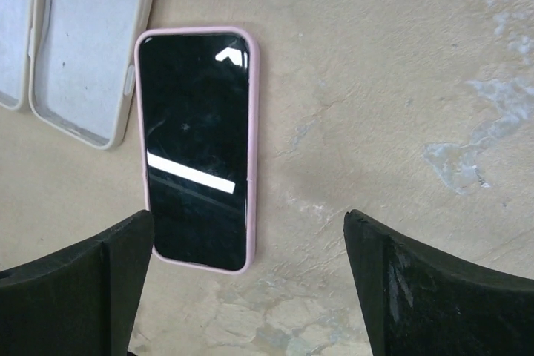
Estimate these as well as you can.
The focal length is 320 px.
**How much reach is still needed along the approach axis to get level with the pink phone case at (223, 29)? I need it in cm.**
About 9.1 cm.

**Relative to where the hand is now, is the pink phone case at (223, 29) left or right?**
Left.

